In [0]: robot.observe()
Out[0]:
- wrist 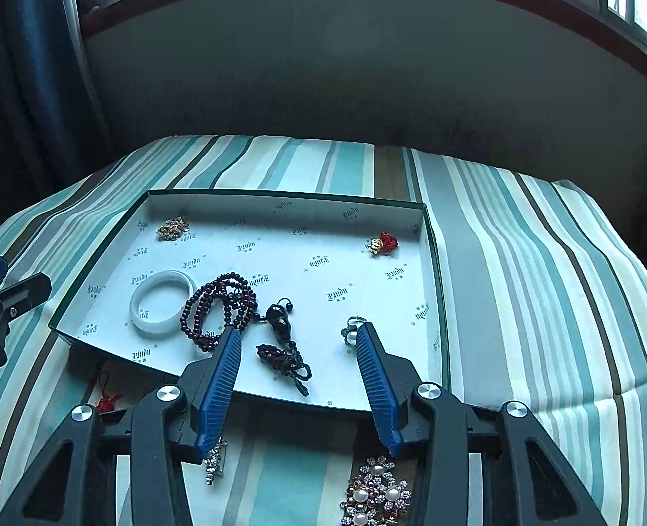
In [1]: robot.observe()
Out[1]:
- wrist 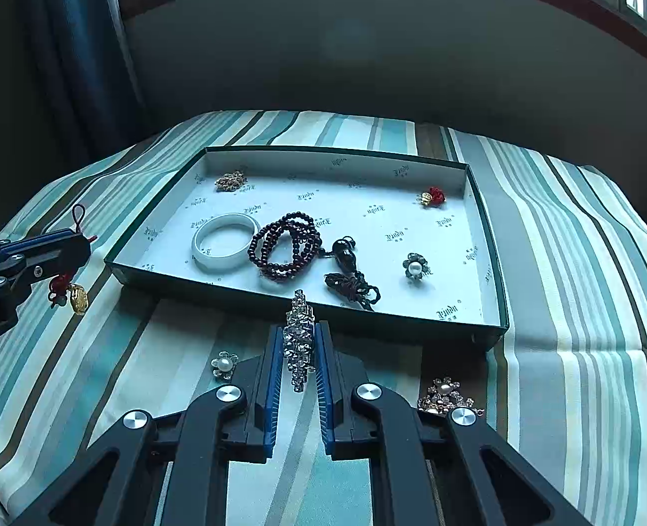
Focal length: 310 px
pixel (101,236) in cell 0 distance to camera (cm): 32.6
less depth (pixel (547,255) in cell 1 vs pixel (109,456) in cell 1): pixel (109,456) in cell 1
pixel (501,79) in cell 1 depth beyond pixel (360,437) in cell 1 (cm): 49.8
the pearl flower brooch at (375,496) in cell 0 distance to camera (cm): 14.8
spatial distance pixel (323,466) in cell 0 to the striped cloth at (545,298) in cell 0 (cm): 26.6
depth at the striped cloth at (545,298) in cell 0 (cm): 25.8
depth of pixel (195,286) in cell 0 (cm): 26.2
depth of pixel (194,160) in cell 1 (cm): 34.6
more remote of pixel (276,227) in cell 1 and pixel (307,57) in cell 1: pixel (307,57) in cell 1
